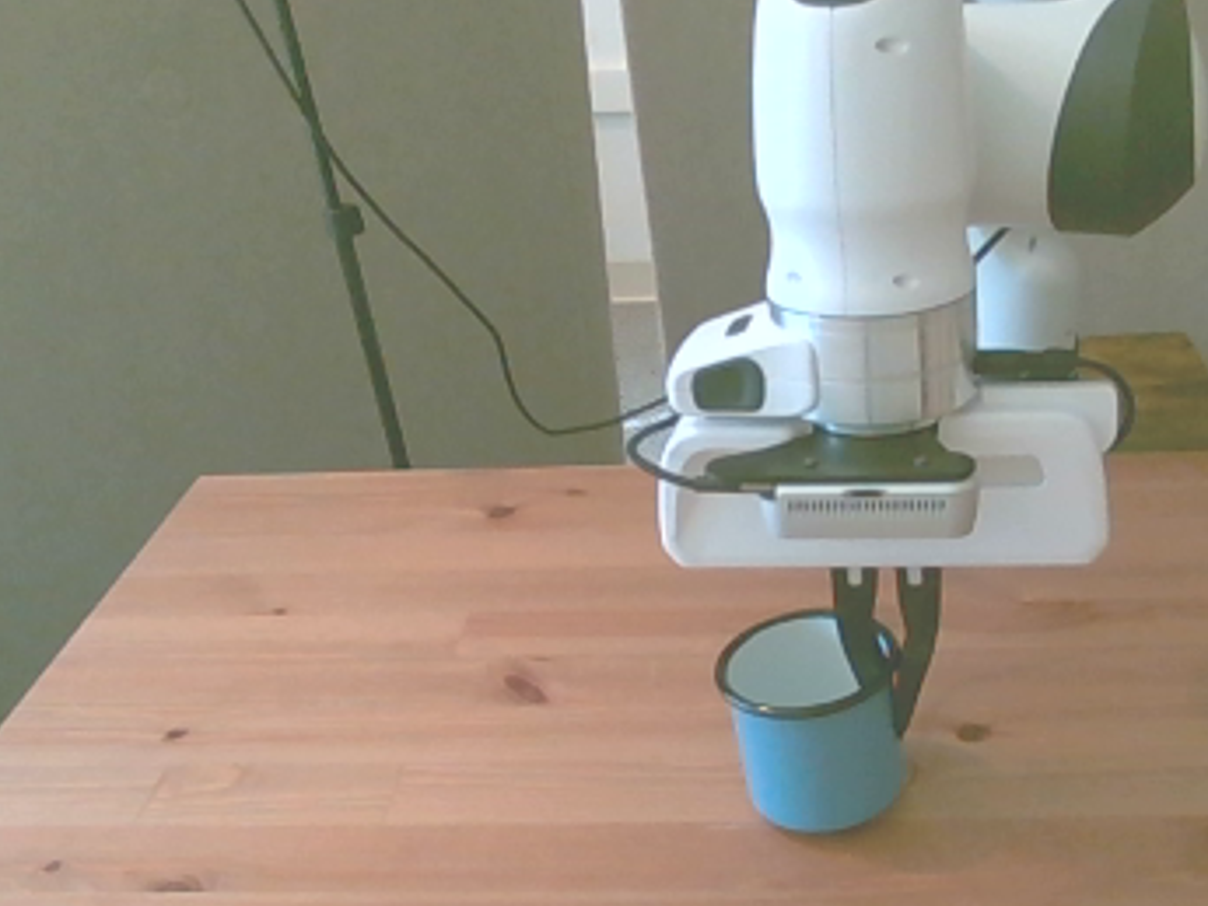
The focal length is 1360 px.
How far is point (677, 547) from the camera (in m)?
0.612
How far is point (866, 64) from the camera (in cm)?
48.4
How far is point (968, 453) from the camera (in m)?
0.577
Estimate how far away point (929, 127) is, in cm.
49.9
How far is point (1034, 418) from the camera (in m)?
0.563
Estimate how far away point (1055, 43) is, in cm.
54.9
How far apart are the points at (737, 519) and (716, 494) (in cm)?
1.5
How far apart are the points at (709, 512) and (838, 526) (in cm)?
5.8
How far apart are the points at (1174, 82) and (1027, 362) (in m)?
0.123
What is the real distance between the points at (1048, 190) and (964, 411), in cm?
9.9
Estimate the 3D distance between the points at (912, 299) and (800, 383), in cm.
5.6
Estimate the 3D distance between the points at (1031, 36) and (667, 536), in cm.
26.0
